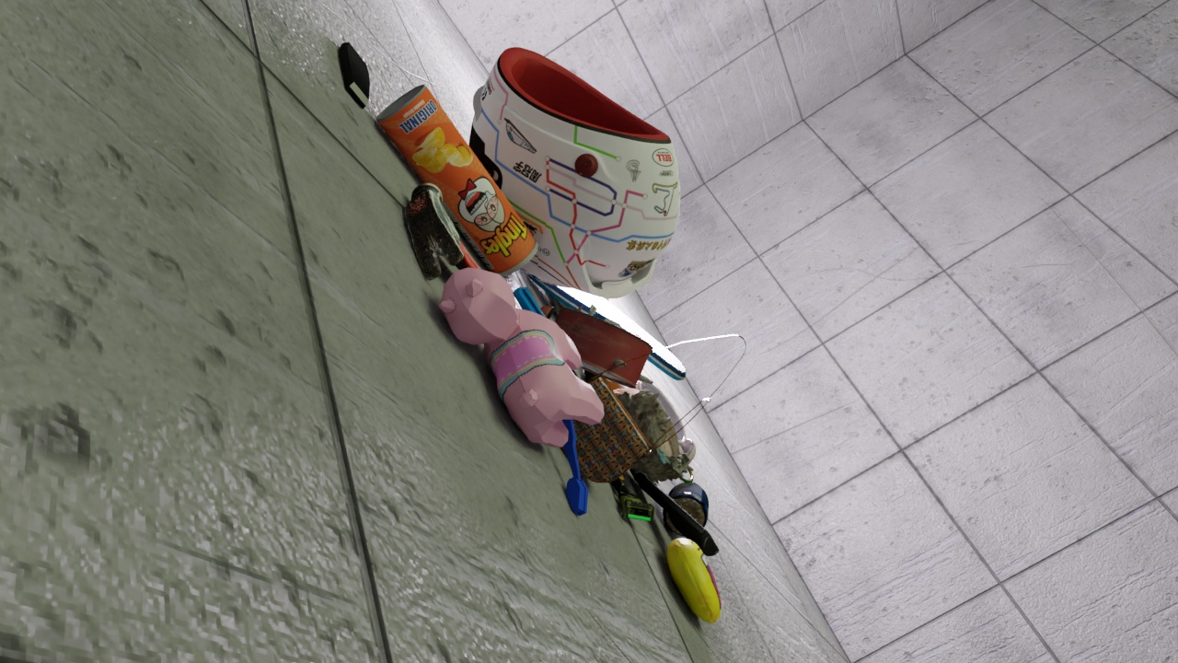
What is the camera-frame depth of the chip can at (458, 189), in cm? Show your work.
Edge pixels: (398, 99), (524, 266)
Actual size parallel to the image plane: about 22.4 cm
Size in the image = sqrt((524 - 398)^2 + (266 - 99)^2) = 209 px
Focal length: about 840 px
Depth = focal length * actual size / size in the image = 840 * 22.4 / 209 = 90.0 cm
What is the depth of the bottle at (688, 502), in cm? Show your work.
Edge pixels: (678, 483), (678, 534)
Actual size parallel to the image plane: about 6.6 cm
Size in the image = 534 - 483 = 51 px
Depth = focal length * actual size / size in the image = 840 * 6.6 / 51 = 108.7 cm
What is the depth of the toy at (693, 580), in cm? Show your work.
Edge pixels: (675, 538), (713, 622)
Actual size parallel to the image plane: about 9.8 cm
Size in the image = sqrt((713 - 675)^2 + (622 - 538)^2) = 92 px
Depth = focal length * actual size / size in the image = 840 * 9.8 / 92 = 89.5 cm
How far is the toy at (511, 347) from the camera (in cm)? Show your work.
Edge pixels: (451, 273), (567, 440)
Actual size parallel to the image plane: about 16.5 cm
Size in the image = sqrt((567 - 451)^2 + (440 - 273)^2) = 203 px
Depth = focal length * actual size / size in the image = 840 * 16.5 / 203 = 68.3 cm
